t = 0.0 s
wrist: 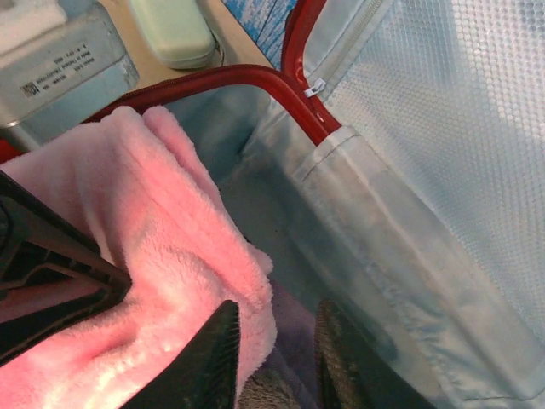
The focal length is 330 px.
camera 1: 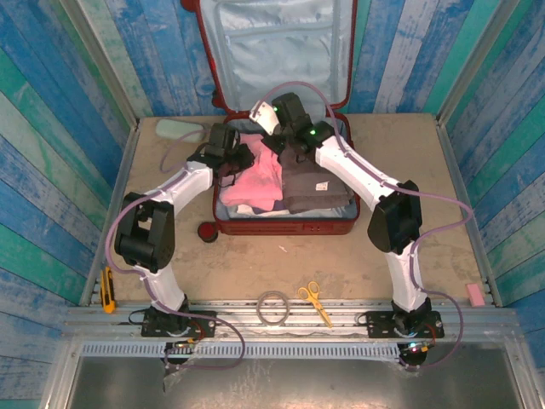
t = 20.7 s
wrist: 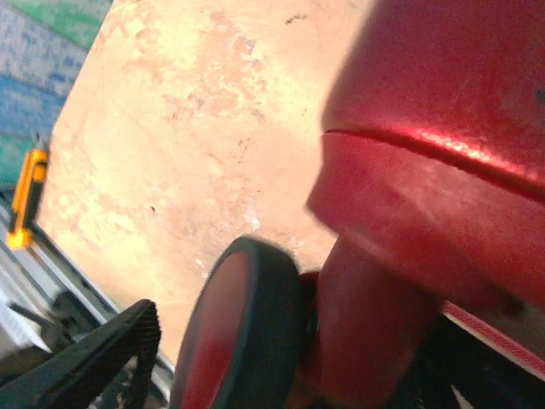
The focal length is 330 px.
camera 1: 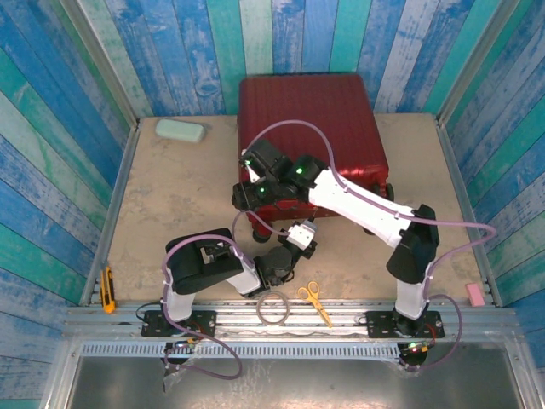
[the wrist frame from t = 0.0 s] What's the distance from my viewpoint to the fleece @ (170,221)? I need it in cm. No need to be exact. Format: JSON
{"answer_cm": 16}
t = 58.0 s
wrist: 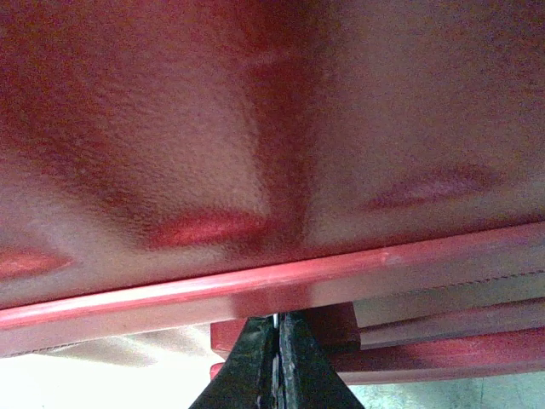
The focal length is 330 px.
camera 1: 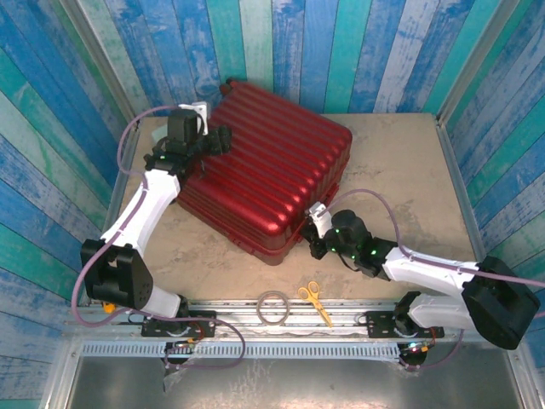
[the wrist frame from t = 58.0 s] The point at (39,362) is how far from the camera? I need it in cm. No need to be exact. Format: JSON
{"answer_cm": 20}
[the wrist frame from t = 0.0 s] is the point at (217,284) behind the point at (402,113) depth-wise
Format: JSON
{"answer": false}
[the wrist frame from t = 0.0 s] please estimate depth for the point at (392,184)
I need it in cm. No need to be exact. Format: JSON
{"answer_cm": 27}
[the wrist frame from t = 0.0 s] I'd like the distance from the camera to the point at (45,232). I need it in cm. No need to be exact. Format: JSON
{"answer_cm": 10}
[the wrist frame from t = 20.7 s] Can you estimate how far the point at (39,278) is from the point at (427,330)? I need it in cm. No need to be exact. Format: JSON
{"answer_cm": 51}
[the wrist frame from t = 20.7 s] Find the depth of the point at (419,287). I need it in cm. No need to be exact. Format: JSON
{"answer_cm": 6}
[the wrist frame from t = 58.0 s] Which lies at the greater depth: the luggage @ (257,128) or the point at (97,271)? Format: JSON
{"answer": "point at (97,271)"}
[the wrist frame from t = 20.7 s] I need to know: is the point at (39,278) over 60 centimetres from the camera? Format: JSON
{"answer": false}
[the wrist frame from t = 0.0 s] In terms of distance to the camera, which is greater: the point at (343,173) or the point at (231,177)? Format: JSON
{"answer": "point at (231,177)"}
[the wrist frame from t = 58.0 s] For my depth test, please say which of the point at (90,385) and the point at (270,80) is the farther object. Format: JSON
{"answer": "point at (90,385)"}
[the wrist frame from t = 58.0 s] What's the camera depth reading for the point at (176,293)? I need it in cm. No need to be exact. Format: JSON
{"answer_cm": 6}
